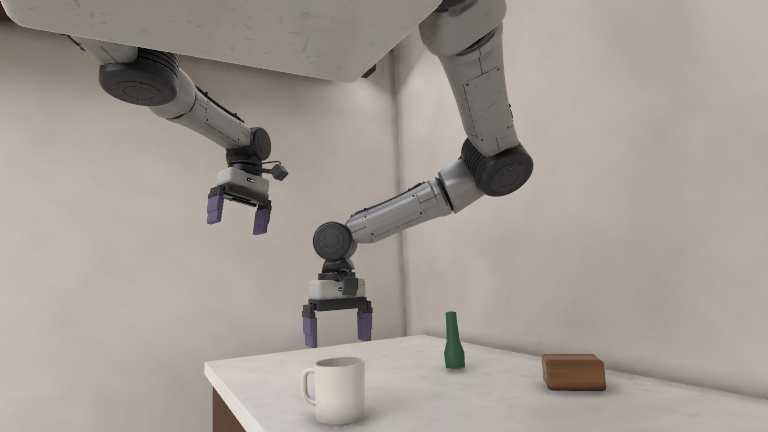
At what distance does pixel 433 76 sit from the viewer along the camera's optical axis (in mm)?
1724

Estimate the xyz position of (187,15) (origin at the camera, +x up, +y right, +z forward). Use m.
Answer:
(0.154, -0.151, 0.348)

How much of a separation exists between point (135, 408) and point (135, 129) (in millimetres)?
873

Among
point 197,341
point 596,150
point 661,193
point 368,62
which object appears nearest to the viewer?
point 368,62

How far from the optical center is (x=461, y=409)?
2.674 feet

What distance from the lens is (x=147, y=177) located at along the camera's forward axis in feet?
4.83

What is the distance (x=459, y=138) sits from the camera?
157.7 centimetres

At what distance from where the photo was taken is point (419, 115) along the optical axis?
1805 millimetres

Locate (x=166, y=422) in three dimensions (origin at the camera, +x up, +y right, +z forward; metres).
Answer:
(-0.643, -0.677, 1.413)

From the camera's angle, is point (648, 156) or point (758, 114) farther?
point (648, 156)

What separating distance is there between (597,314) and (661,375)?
0.599 feet

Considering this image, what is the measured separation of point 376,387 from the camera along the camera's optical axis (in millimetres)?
993

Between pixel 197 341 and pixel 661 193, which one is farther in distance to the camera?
pixel 197 341

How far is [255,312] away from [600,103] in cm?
124.5

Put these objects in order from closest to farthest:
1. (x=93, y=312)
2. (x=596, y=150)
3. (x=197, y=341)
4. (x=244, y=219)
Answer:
(x=596, y=150) → (x=93, y=312) → (x=197, y=341) → (x=244, y=219)

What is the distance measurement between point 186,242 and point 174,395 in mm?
484

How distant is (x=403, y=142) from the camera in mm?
1910

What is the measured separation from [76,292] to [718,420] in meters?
1.57

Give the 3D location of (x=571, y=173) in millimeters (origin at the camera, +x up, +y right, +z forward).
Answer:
(109, 482, 1166)

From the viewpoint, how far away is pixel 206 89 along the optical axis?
159.7 cm

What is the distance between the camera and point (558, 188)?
3.942 ft

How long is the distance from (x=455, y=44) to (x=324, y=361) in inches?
23.05

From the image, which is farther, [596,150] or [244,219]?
[244,219]
